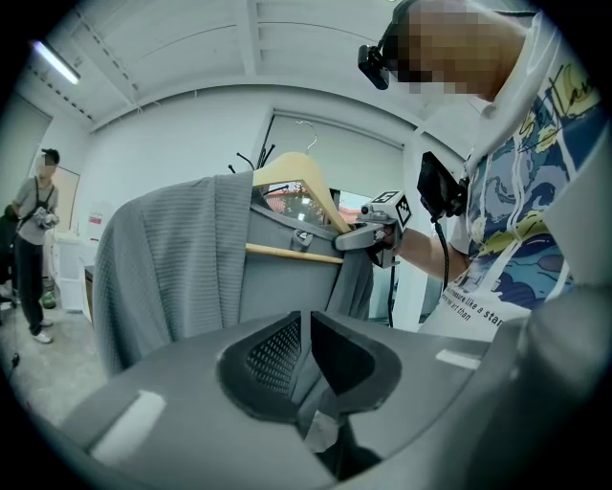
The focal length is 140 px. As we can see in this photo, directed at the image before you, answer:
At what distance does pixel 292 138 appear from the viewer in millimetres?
1239

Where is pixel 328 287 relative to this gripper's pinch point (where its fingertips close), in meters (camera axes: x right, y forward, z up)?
(0.032, 0.144, -0.027)

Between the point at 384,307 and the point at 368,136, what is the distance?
6.516ft

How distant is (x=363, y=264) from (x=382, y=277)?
148.1 centimetres

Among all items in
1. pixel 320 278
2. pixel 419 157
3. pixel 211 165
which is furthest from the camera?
pixel 419 157

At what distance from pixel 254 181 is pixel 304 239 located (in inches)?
4.48

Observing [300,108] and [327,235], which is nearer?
[327,235]

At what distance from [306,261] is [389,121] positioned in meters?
1.91

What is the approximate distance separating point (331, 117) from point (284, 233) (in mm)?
1677

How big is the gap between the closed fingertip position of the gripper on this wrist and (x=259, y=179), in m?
0.17

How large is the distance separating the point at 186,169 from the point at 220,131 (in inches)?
18.25

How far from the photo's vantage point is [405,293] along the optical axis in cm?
116.8

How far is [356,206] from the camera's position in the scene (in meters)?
1.35

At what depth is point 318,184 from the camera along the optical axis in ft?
0.73

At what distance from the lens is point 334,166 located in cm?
125.6

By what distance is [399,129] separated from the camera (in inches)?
47.85

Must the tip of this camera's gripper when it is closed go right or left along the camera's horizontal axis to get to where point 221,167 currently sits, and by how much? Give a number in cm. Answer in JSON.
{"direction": "left", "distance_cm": 70.4}

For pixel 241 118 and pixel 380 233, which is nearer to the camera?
pixel 380 233

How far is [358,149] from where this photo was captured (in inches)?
50.79

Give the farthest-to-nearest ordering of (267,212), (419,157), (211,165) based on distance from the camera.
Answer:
(419,157) > (211,165) > (267,212)

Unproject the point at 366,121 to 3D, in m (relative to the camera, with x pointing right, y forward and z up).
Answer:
(0.652, 1.213, 1.321)

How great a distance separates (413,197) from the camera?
122.0cm

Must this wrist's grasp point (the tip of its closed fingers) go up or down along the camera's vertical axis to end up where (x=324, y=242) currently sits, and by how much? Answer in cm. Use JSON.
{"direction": "up", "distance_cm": 5.5}

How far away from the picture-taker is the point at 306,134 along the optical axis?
4.103 feet

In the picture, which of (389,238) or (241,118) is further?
(241,118)

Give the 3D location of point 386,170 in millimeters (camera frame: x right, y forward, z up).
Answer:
(848, 1313, 766)

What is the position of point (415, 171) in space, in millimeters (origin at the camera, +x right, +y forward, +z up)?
(1134, 1198, 745)
